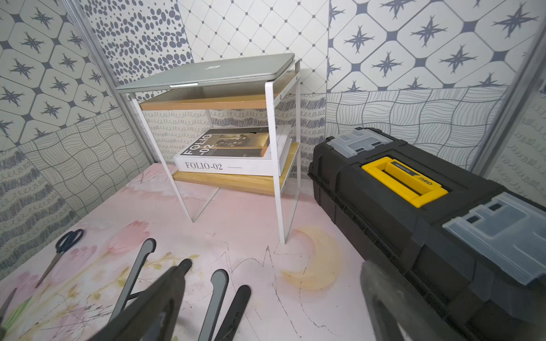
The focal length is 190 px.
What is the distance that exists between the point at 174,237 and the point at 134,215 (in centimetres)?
21.0

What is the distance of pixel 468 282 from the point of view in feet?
0.731

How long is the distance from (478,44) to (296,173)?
534 mm

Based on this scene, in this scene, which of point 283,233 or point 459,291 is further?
point 283,233

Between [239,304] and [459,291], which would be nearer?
[459,291]

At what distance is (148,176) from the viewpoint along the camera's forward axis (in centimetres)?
82.3

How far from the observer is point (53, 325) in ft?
1.308

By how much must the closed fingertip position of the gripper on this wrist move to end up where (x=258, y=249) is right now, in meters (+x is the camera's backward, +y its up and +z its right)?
(-0.382, -0.143, -0.031)

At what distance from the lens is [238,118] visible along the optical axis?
67.7 centimetres

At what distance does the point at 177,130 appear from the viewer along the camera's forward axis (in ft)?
2.681

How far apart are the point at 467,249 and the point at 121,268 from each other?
688mm

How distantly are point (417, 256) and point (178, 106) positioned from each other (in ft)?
1.465

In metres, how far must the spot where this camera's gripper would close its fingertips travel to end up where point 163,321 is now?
0.050

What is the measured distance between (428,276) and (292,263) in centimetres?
25.0

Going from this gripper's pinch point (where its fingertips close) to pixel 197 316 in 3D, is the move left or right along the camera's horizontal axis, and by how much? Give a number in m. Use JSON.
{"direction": "left", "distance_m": 0.145}

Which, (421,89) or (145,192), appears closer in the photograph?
(421,89)

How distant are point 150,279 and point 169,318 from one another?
0.475 m

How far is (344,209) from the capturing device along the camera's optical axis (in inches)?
16.03

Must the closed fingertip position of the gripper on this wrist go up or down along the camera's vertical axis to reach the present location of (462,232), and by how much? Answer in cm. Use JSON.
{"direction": "down", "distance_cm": 3.1}

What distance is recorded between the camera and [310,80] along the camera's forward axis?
53.3cm

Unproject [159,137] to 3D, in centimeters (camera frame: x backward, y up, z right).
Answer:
(-87.5, 12.3, -51.0)

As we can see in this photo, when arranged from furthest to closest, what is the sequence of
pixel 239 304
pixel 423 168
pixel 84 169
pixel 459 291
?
pixel 84 169 → pixel 239 304 → pixel 423 168 → pixel 459 291

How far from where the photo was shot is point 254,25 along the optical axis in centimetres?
50.6

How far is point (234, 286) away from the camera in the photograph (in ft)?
1.361

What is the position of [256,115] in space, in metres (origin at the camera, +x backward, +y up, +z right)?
(-0.659, 0.163, -0.047)

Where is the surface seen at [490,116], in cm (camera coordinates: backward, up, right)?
(-45.1, 11.1, 52.2)

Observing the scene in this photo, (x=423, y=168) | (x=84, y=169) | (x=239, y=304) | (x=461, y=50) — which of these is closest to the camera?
(x=423, y=168)
